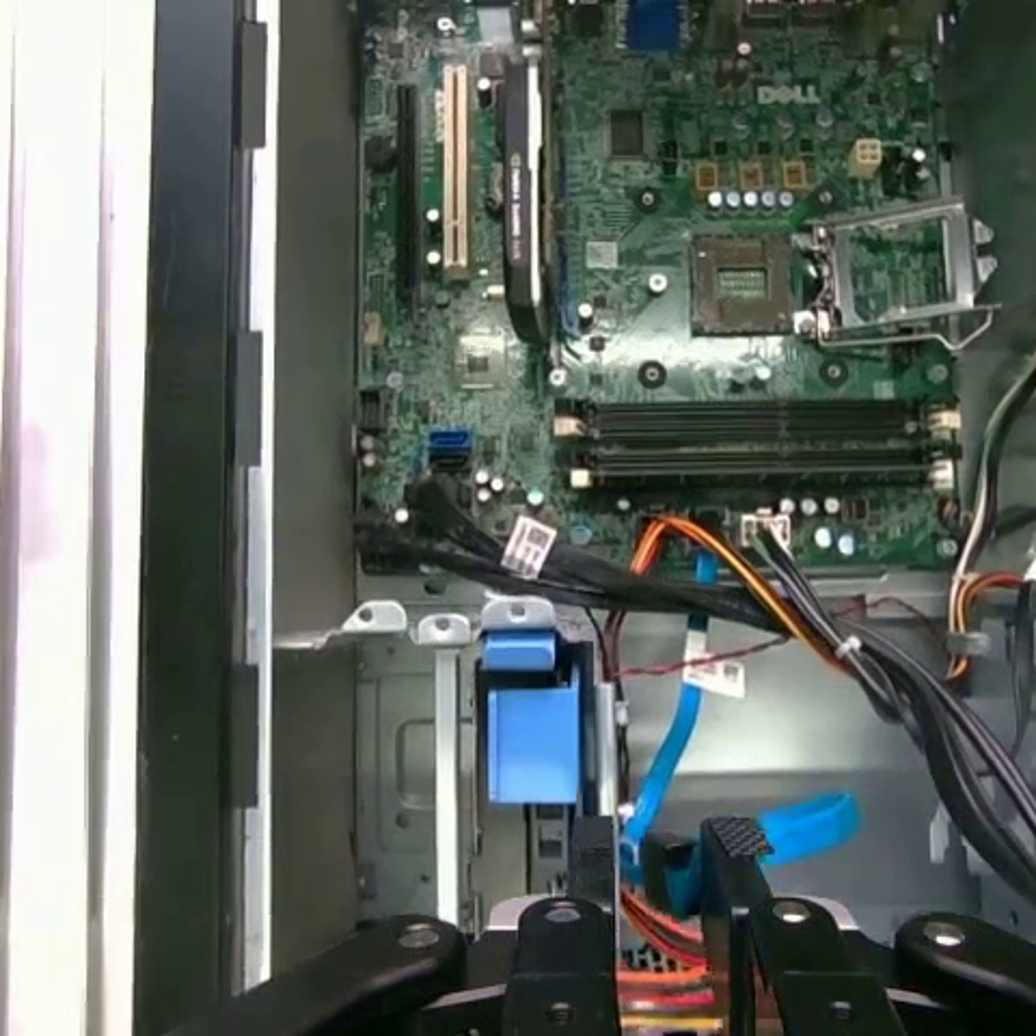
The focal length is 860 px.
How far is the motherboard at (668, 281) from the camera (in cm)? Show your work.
Physical size ≈ 24.5 cm
Endpoints: (365, 277), (978, 286)
Apparent size = √((978 - 365)² + (286 - 277)²) = 613 px
Depth = focal length · physical size / apparent size = 860 · 24.5 / 613 = 34.4 cm
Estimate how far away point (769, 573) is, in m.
0.300
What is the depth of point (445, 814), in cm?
20.2
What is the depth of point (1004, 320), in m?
0.328
